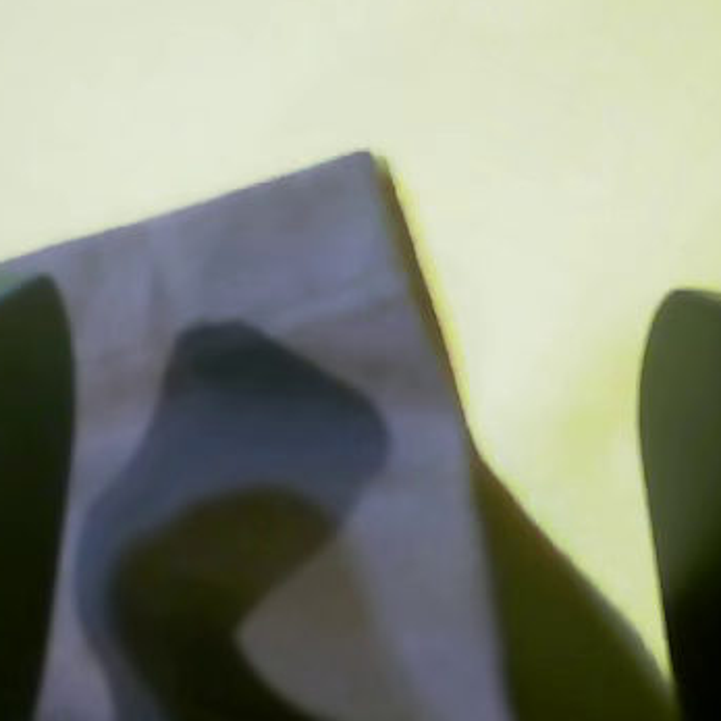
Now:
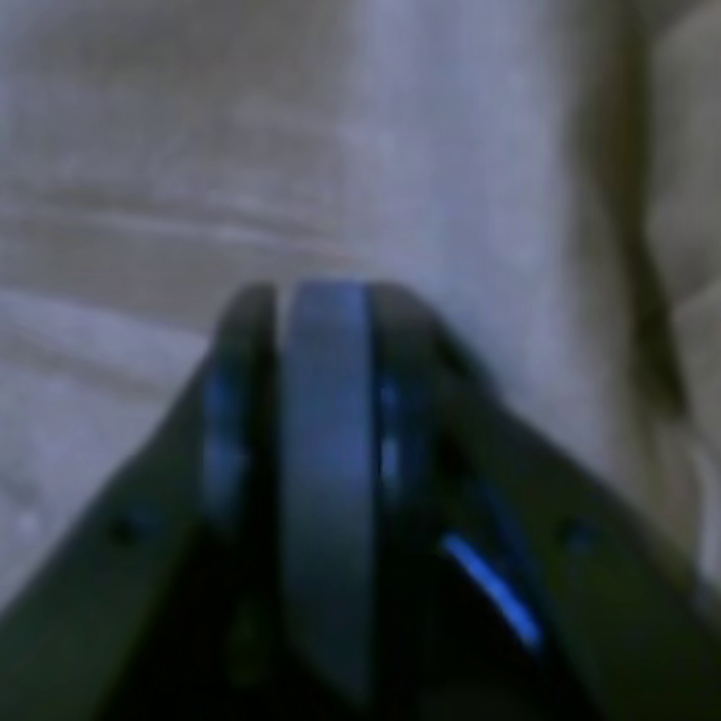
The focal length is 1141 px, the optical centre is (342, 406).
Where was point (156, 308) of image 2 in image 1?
out of view
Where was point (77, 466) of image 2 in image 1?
out of view
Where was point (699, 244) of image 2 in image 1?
out of view
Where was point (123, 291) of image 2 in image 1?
out of view
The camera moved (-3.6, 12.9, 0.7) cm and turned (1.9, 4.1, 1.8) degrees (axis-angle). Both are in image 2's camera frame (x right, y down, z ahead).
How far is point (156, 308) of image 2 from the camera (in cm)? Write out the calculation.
Match in image 1: out of view, so can't triangulate
Depth by eye ≈ 13.1 cm
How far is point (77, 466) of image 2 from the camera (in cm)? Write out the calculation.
Match in image 1: out of view, so can't triangulate
Depth by eye ≈ 13.2 cm
